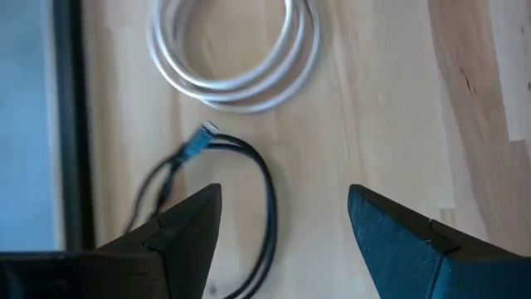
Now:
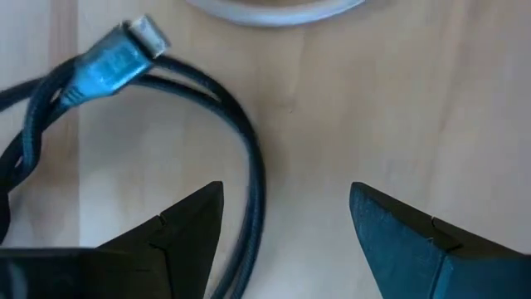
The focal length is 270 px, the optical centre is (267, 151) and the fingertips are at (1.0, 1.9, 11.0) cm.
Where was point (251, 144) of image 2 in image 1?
[264, 168]
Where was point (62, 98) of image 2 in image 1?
[180, 159]
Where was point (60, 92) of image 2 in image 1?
[182, 157]
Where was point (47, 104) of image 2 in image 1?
[177, 163]
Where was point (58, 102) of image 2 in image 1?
[178, 161]
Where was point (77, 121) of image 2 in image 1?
[185, 173]
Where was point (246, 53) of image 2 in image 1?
[252, 125]
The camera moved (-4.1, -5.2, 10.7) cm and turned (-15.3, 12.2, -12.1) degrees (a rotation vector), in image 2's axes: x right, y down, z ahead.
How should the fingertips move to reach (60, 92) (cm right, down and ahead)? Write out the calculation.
Match in image 1: (182, 157)
Lens distortion: small
Corrected for the turn = (182, 157) rotated by (15.3, -12.2, 12.1) degrees = (117, 53)
Shift in x = 117 − 60 = 57 px
Pixels from centre = 117 − 267 = -150 px
Depth = (focal length × move right − pixels from centre × move ahead) ÷ shift = (270 × (-4.1) − (-150) × 10.7) ÷ 57 = (-1107 − (-1605)) ÷ 57 = 498 ÷ 57 = 8.7 cm
Right of the camera = (x − centre x) × depth ÷ focal length = (60 − 267) × 8.7 ÷ 270 = -6.7 cm
Down from the camera = (y − centre y) × depth ÷ focal length = (92 − 151) × 8.7 ÷ 270 = -1.9 cm
From the fingertips = (right, down, depth) − fingertips = (-6.7, -1.9, 8.7) − (1.0, 1.9, 11.0) = (-7.7, -3.8, -2.3) cm
If I closed now, would that point be between the fingertips? no
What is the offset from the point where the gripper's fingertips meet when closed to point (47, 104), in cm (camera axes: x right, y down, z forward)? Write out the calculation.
Match in image 1: (177, 163)
Lens distortion: small
Corrected for the turn = (177, 163) rotated by (15.3, -12.2, 12.1) degrees = (110, 59)
Shift in x = 110 − 47 = 63 px
Pixels from centre = 110 − 267 = -157 px
Depth = (focal length × move right − pixels from centre × move ahead) ÷ shift = (270 × (-4.1) − (-157) × 10.7) ÷ 63 = (-1107 − (-1679.9)) ÷ 63 = 572.9 ÷ 63 = 9.1 cm
Right of the camera = (x − centre x) × depth ÷ focal length = (47 − 267) × 9.1 ÷ 270 = -7.4 cm
Down from the camera = (y − centre y) × depth ÷ focal length = (104 − 151) × 9.1 ÷ 270 = -1.6 cm
From the fingertips = (right, down, depth) − fingertips = (-7.4, -1.6, 9.1) − (1.0, 1.9, 11.0) = (-8.4, -3.5, -1.9) cm
If I closed now, would that point be between the fingertips? no
